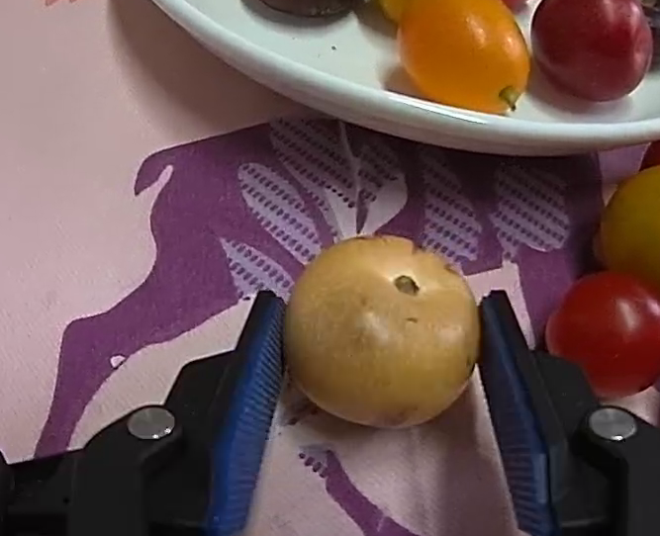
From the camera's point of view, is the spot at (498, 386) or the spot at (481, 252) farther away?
The spot at (481, 252)
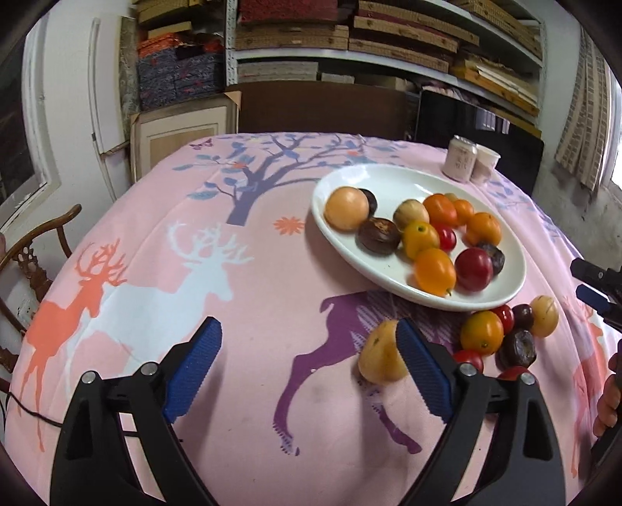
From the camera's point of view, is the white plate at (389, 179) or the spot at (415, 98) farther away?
The spot at (415, 98)
